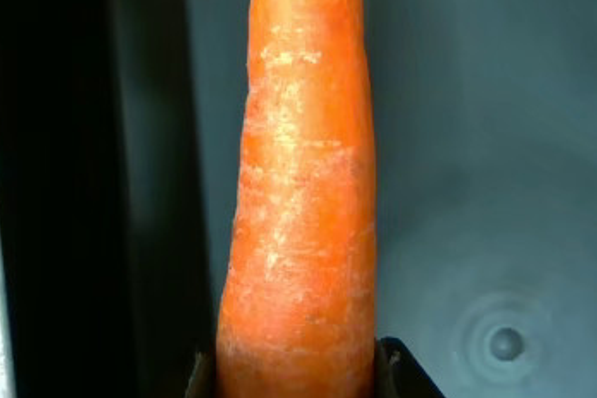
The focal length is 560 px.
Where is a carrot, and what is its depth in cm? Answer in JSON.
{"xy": [297, 309], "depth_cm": 8.2}
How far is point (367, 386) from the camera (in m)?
0.084
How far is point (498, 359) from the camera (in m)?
0.130
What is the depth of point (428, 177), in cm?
12.7
